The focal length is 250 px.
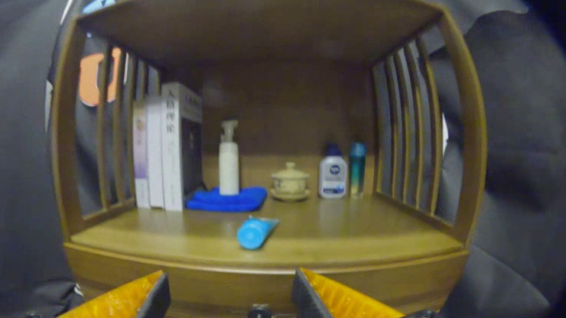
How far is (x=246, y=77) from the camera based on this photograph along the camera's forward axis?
0.552 metres

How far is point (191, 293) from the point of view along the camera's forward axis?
22.0 cm

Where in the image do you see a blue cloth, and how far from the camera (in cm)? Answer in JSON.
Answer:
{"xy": [228, 199], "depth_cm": 43.3}

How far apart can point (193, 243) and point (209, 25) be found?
389 millimetres

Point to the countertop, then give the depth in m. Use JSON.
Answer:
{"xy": [349, 235], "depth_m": 0.310}

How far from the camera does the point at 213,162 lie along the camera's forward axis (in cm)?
55.8

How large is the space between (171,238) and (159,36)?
393mm

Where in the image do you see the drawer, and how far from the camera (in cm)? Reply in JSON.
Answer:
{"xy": [228, 294], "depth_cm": 22.1}

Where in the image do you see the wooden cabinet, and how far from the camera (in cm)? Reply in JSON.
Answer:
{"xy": [265, 258], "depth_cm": 24.2}

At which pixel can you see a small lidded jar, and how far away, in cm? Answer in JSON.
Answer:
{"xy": [291, 181], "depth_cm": 49.6}

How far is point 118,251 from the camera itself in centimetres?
22.0

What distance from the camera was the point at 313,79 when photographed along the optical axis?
1.827 ft

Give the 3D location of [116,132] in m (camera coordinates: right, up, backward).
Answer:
(-0.291, 0.061, -0.364)

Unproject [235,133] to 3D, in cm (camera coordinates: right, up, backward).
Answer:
(-10.8, 6.8, -55.8)

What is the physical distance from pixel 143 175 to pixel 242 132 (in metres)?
0.249

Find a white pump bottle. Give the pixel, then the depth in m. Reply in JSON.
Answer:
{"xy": [228, 160], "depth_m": 0.511}

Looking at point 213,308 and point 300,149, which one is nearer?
point 213,308

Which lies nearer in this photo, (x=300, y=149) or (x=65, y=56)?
(x=65, y=56)

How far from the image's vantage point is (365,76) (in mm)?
557

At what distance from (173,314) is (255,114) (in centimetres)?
48.2

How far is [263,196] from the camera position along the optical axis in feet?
1.613

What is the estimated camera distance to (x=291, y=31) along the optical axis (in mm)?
389

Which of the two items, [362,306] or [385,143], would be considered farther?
[385,143]
